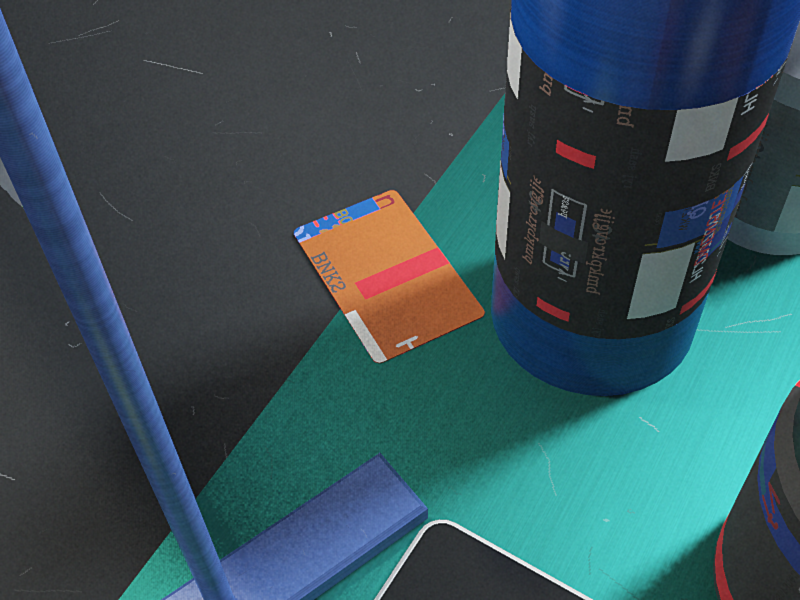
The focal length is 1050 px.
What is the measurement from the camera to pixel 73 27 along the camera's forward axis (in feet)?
1.93

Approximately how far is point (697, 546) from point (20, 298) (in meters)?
0.31

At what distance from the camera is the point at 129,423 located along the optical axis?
10.29 inches

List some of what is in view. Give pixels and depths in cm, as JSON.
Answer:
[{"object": "card", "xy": [388, 276], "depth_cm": 46.9}]

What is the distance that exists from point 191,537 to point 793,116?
27.7 centimetres

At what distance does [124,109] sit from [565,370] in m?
0.27

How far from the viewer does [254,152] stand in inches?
20.56

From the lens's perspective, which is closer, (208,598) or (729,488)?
(208,598)

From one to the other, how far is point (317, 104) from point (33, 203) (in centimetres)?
35.6

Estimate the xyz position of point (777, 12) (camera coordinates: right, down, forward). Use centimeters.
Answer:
(10.4, -7.9, 28.8)

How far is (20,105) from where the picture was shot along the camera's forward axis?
181 mm

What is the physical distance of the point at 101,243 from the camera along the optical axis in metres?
0.49

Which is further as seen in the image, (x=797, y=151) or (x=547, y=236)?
(x=797, y=151)

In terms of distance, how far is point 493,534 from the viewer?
1.289 feet

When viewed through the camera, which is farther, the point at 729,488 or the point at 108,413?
the point at 108,413

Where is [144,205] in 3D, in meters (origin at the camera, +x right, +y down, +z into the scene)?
(-0.122, -0.045, 0.502)

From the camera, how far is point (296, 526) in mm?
384

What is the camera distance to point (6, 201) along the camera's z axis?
506 mm
